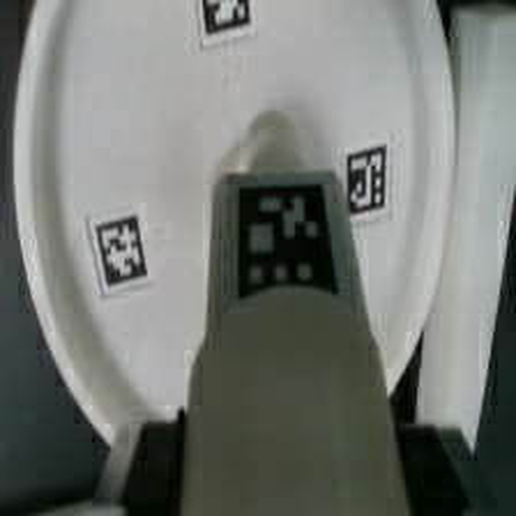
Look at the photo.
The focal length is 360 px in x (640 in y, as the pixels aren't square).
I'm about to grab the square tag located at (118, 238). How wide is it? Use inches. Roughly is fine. 1 inch
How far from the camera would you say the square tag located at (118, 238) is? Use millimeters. 176 millimeters
